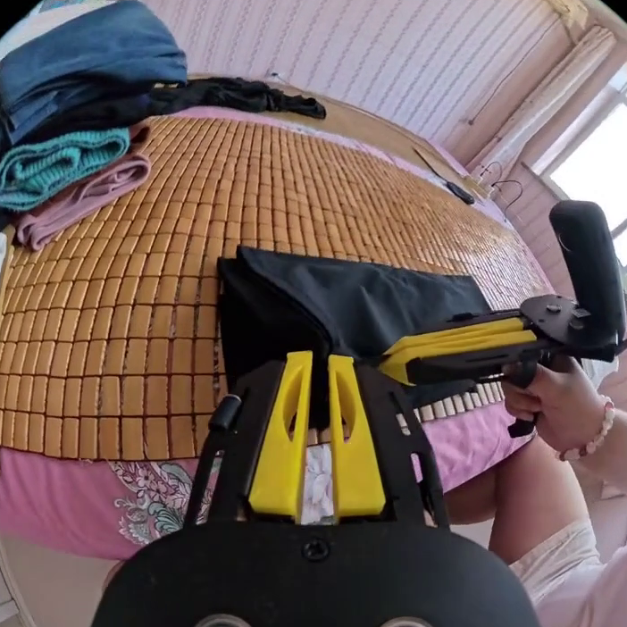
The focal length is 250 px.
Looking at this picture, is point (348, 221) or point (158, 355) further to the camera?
point (348, 221)

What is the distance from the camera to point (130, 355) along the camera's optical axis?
0.22 meters

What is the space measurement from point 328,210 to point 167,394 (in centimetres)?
42.7

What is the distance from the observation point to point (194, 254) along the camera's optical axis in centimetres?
31.4

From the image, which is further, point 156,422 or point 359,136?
point 359,136

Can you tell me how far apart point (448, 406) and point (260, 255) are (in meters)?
0.34

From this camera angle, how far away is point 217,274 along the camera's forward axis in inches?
12.11

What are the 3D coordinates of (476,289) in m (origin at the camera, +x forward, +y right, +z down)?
(0.505, 0.371, -0.065)

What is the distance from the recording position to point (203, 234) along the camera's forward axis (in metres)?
0.34

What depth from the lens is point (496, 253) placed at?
77.9 cm

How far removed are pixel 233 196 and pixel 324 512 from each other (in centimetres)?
47.9

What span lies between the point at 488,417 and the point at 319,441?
1.025 feet

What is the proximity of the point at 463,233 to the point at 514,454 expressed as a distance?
67.2 cm

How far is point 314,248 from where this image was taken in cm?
39.9

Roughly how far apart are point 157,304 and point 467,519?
2.452 ft

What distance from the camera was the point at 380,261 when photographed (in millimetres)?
447

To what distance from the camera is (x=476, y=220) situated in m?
0.89

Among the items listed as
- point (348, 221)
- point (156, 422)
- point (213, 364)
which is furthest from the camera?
point (348, 221)

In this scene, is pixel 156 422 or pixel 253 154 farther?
pixel 253 154

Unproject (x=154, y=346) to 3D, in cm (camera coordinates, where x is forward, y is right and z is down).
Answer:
(23.4, -16.7, 2.9)

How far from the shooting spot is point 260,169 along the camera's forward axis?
19.40 inches

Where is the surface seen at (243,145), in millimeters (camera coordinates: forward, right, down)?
(544, -174, -421)

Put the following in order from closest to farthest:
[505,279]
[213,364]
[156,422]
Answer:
[156,422] < [213,364] < [505,279]
